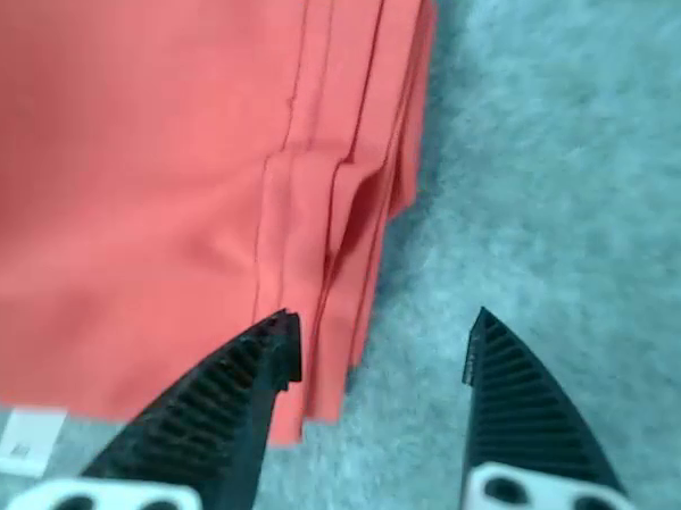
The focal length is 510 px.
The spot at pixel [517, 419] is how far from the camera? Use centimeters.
roughly 9.6 centimeters

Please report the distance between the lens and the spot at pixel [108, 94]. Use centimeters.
roughly 12.6 centimeters

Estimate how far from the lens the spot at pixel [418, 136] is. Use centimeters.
roughly 14.2 centimeters

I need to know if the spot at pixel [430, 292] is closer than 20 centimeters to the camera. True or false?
true

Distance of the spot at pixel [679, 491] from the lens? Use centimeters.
roughly 18.7 centimeters

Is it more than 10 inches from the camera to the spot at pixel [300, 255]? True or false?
false

